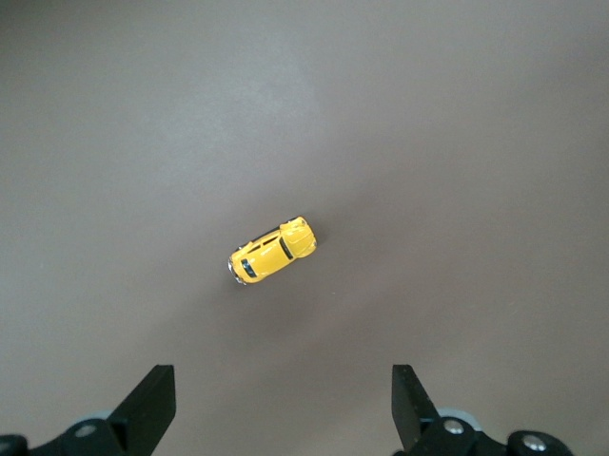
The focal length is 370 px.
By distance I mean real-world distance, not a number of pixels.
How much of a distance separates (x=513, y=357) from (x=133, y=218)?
562mm

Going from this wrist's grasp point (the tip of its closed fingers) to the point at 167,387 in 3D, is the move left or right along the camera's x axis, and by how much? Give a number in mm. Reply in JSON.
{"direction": "left", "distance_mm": 45}

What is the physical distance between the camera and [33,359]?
17.87 inches

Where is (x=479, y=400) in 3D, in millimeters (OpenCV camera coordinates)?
(258, 254, 550)

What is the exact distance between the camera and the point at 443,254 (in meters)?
0.497

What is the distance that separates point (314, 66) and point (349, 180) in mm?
142

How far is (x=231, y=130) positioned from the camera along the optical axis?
43.2 centimetres

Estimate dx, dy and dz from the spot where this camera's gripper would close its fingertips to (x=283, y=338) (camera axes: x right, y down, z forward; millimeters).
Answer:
(-22, 80, 327)

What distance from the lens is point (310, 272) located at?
479 mm

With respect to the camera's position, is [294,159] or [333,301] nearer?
[294,159]

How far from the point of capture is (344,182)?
462 mm

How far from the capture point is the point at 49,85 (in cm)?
39.9

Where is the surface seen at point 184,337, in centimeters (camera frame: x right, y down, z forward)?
(-15.9, 13.6, 47.4)

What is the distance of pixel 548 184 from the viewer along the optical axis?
0.498 meters

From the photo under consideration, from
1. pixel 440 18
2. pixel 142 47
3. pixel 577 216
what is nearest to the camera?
pixel 142 47

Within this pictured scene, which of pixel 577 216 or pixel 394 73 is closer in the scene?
pixel 394 73

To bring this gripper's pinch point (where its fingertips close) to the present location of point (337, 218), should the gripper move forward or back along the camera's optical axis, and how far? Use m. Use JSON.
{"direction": "forward", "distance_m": 0.305}

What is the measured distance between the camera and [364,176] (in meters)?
0.463

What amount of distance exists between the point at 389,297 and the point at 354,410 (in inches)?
6.90

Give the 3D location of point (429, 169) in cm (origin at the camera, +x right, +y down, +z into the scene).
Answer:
(15.7, -8.0, 47.2)

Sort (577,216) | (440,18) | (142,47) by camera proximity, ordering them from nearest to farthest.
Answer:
(142,47)
(440,18)
(577,216)

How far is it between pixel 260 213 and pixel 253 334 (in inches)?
6.38

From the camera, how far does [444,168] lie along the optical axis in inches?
18.69

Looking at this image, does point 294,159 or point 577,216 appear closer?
point 294,159

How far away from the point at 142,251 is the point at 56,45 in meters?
0.241

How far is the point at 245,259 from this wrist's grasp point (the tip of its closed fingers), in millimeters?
279

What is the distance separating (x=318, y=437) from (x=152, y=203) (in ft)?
1.299
